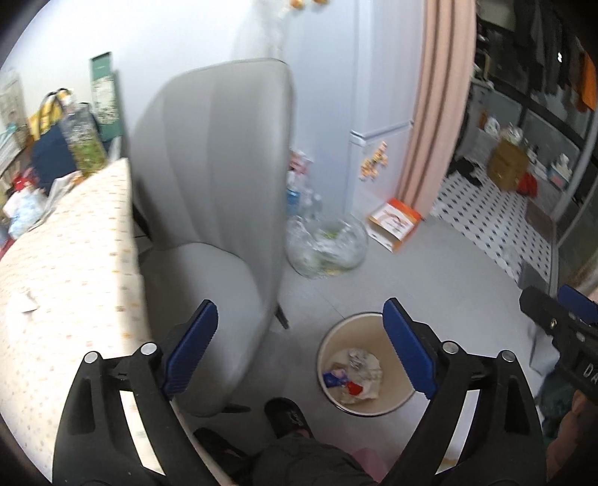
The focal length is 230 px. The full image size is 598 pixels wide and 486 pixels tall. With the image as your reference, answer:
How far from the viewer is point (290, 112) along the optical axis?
1.040 feet

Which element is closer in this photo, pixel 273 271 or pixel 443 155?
pixel 273 271

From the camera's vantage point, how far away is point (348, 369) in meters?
0.605

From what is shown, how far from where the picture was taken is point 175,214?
56.5 cm

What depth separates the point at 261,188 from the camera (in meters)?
0.353

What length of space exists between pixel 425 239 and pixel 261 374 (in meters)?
1.105

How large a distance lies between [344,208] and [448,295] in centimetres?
69.0

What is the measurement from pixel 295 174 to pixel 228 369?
0.844 m

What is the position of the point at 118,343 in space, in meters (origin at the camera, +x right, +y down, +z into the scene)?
(-0.169, 0.098, 0.149)

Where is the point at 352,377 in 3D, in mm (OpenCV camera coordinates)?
(160, 412, 587)

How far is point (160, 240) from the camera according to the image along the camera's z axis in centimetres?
59.9

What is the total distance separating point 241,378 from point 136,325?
0.313 meters

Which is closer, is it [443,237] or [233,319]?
[233,319]

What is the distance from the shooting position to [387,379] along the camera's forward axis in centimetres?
55.0

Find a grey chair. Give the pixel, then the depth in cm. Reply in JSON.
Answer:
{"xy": [213, 180], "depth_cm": 48.8}

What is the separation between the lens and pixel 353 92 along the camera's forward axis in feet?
2.188

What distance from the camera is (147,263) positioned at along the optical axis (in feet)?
1.879

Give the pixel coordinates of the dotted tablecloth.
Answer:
[74,262]

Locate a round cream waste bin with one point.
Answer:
[329, 350]

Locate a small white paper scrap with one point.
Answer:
[24, 301]

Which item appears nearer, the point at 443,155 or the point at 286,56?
the point at 286,56
